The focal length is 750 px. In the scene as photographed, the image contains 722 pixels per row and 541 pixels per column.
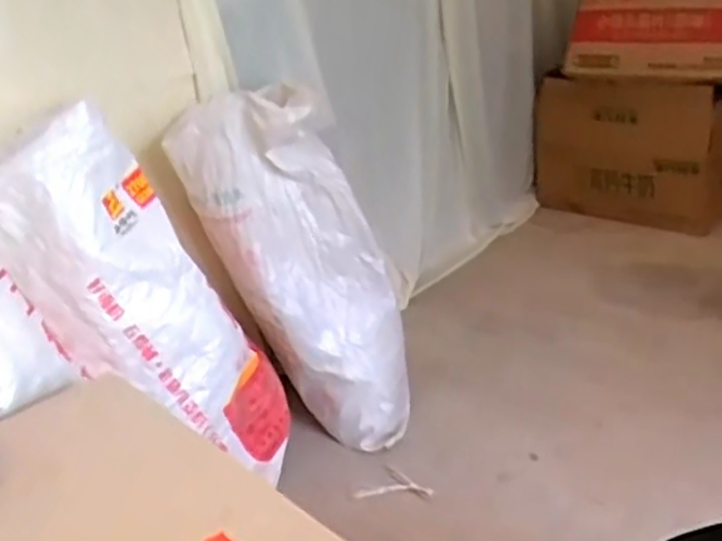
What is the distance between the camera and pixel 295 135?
1.18 meters

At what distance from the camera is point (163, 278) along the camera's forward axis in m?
1.09

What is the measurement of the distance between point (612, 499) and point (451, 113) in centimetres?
119.7

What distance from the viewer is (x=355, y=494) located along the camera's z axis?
1.31 m

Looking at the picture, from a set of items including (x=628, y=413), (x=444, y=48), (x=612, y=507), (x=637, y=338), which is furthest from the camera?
(x=444, y=48)

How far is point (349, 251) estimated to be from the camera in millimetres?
1318

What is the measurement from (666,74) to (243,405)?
113.1cm

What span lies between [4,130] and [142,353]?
1.308 feet

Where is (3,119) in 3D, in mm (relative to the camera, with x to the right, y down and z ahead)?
(-533, -225, 1122)

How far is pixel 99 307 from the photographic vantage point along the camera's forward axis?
1043 mm

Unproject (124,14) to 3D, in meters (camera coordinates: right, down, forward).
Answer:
(-0.396, -0.429, 1.262)

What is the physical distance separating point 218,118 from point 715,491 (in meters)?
0.98

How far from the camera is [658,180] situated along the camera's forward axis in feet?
6.34

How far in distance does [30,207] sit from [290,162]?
400 millimetres

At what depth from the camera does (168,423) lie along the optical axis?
0.81 metres

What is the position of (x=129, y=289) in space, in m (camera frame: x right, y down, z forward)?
(-0.327, 0.027, 1.065)

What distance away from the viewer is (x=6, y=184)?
0.97 meters

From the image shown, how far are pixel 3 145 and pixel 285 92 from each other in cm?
45.0

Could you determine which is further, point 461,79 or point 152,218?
point 461,79

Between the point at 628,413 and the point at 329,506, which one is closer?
the point at 329,506

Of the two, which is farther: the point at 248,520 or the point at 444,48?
the point at 444,48

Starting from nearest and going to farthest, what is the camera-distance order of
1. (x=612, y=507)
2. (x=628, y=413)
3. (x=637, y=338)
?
(x=612, y=507) → (x=628, y=413) → (x=637, y=338)

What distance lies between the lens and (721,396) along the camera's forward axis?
4.702 ft
